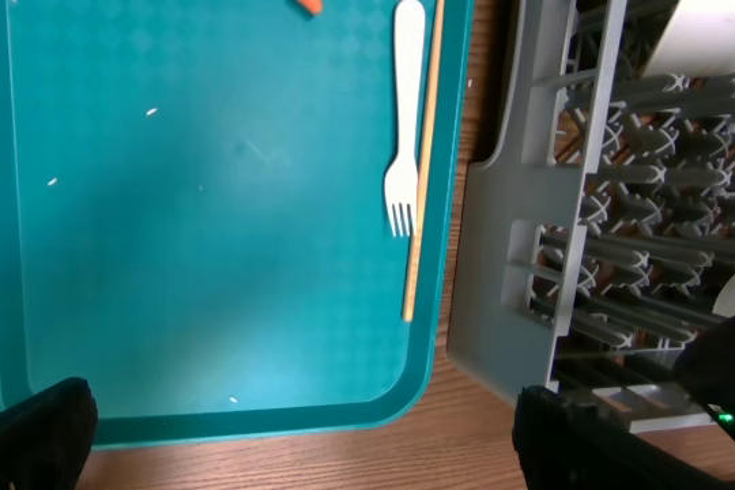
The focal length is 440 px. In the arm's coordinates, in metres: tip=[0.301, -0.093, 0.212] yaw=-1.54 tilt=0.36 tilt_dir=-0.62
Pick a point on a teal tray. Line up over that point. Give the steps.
Teal tray: pixel (193, 257)
Going straight down, the gripper lands at: (232, 242)
Error right in the picture ≈ -0.026 m
Error up in the picture ≈ -0.010 m
Picture right, in the arm's axes = (cos(yaw), sin(yaw)) = (cos(-1.54), sin(-1.54)) = (0.031, -1.000)
Picture up, in the arm's axes = (-sin(yaw), cos(yaw)) = (1.000, 0.031)
Move = error right × picture right + error up × picture up = -0.026 × (0.031, -1.000) + (-0.010) × (1.000, 0.031) = (-0.011, 0.026) m
Goal = tip + move = (0.301, -0.093) + (-0.011, 0.026) = (0.290, -0.067) m
Length of the move = √((-0.011)² + 0.026²) = 0.028 m
Lined up before the move (within 0.02 m)? 0.028 ≥ 0.02, so no
